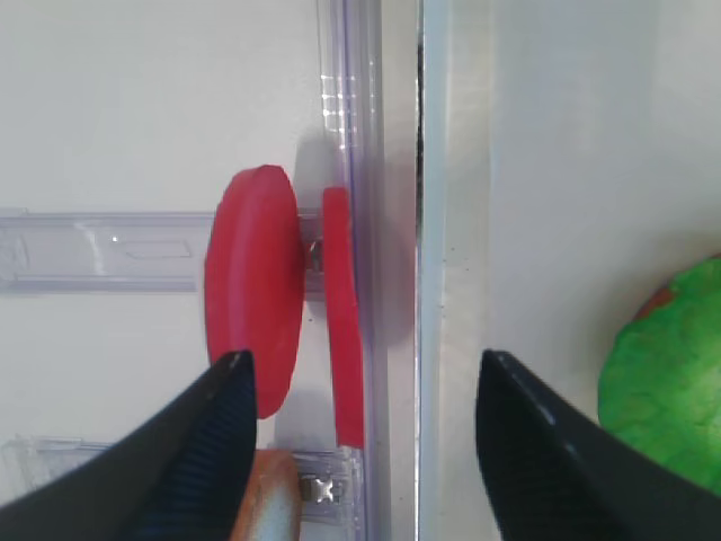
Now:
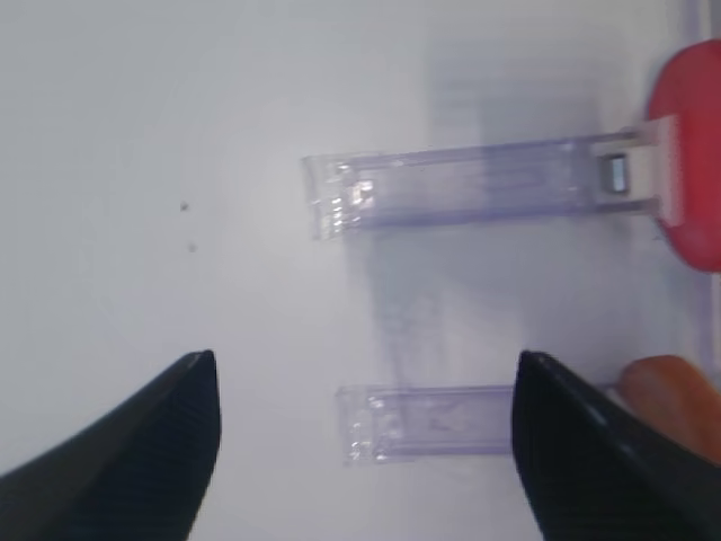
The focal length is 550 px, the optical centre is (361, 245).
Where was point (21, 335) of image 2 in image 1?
out of view
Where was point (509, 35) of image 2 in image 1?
[149, 103]
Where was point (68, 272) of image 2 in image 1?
out of view
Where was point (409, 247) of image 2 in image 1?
[72, 313]
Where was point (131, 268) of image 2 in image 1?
out of view
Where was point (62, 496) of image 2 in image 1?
on the gripper
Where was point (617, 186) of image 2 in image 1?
hidden
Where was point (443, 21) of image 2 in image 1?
[77, 81]
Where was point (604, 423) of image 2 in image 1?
on the gripper
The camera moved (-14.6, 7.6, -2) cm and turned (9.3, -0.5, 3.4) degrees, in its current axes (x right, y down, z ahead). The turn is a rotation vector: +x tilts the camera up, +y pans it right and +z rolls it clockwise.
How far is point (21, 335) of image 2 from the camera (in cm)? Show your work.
Match in image 1: out of view, so can't triangulate
Depth ≈ 28.9 cm
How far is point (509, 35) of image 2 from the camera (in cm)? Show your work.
Match in image 1: (149, 103)
Lens distortion: small
With the camera's turn undone = (149, 103) rotated by (-9.3, 0.5, -3.4) degrees = (155, 208)
Disparity in x = 155 - 509 = -354 px
Pixels from centre = 155 - 361 = -206 px
Depth = (focal length * move right - pixels from centre * move ahead) / disparity = (550 * (-14.6) - (-206) * (-2)) / (-354) = (-8030 - 412) / (-354) = -8442 / (-354) = 23.8 cm
